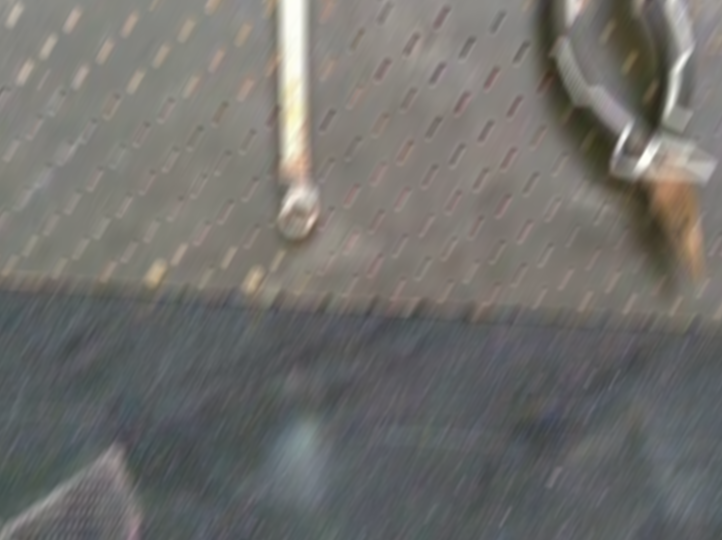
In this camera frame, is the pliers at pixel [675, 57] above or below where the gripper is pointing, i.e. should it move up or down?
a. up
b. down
a

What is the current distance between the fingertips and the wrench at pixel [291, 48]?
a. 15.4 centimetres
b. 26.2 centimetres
b

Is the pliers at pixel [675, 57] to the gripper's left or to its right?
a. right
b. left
a

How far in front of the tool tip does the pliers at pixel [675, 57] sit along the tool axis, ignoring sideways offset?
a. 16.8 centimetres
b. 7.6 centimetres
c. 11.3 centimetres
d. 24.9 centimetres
d

